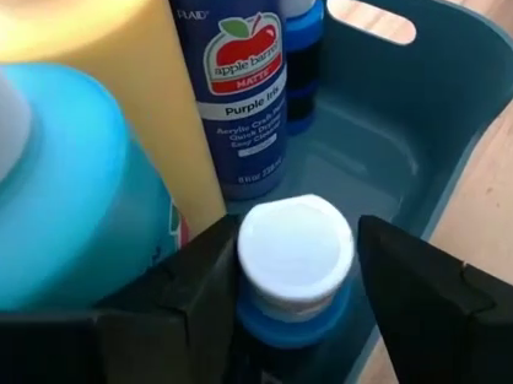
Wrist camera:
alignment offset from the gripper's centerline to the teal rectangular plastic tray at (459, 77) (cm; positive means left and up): [-8, 3]
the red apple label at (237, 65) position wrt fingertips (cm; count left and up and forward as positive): [2, 4, 4]
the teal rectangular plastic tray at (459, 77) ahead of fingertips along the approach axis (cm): 8
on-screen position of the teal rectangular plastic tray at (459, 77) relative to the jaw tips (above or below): above
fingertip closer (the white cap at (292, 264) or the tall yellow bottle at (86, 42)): white cap
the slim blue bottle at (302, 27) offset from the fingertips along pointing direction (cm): 8
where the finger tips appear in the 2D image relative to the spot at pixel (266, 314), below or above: above
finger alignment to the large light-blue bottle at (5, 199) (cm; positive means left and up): [4, 3]
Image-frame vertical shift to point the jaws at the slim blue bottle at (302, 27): up
